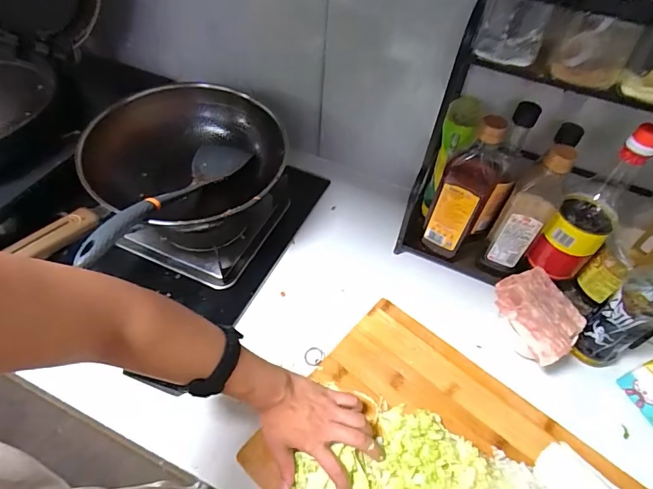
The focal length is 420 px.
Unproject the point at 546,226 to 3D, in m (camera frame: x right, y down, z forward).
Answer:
(0.317, -0.027, 0.604)

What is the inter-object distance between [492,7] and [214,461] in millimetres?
618

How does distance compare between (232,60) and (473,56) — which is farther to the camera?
(232,60)

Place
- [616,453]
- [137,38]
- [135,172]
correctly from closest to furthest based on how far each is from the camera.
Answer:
[616,453] → [135,172] → [137,38]

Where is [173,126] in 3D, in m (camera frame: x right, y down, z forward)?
(-0.265, -0.204, 0.723)

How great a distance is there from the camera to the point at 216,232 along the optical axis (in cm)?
67.0

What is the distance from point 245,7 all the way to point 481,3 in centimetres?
51.5

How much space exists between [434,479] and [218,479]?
0.832ft

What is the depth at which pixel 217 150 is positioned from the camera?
0.738 meters

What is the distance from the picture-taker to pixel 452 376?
579mm

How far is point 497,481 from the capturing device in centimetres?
47.5

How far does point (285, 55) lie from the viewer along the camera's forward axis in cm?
95.8

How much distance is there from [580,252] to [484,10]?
0.360 metres

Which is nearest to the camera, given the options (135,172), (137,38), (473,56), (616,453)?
(473,56)

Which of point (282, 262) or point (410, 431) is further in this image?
point (282, 262)

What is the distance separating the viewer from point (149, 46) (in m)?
0.936

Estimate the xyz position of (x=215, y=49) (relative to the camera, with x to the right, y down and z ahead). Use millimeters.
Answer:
(-248, -435, 932)

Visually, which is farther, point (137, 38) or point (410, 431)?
point (137, 38)

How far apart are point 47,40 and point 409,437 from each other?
0.909 m

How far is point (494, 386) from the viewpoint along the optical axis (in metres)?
0.574

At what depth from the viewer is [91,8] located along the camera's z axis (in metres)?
0.740

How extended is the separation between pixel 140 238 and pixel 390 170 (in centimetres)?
48.6

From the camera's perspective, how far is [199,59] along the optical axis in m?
0.956
